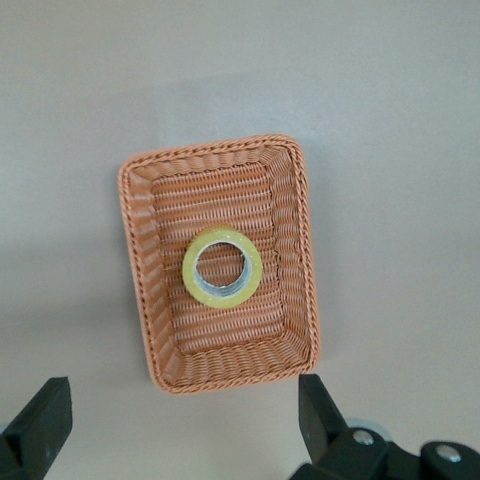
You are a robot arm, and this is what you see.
As far as I can tell, the tape is 55.5 centimetres from the camera.
The span of the tape from edge to edge is 10.9 centimetres.
